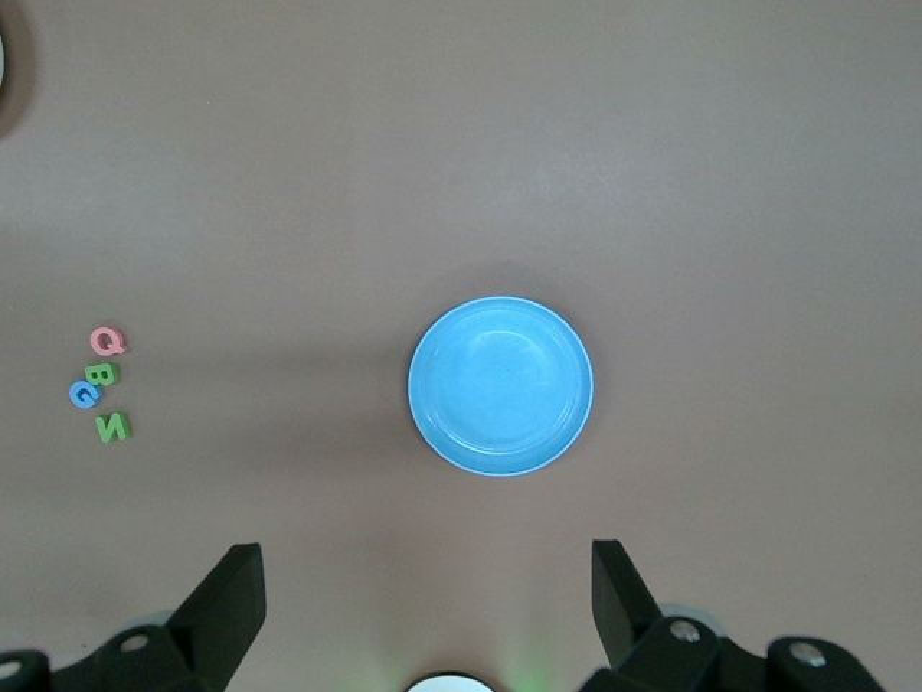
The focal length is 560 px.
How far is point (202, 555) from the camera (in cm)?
65.9
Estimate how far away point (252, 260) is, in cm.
60.3
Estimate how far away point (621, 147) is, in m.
0.572
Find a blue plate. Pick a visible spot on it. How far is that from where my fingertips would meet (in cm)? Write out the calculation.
Where the fingertips would meet: at (427, 551), depth ≈ 16.4 cm
Blue plate: at (500, 371), depth ≈ 61.0 cm
Forward = object depth − fingertip depth = 61.0 − 16.4 = 44.6 cm
Right of the fingertips ≈ 5.0 cm
Down from the fingertips ≈ -3.5 cm
Total distance = √(forward² + right² + down²) = √(44.6² + 5.0² + (-3.5)²) = 45.0 cm
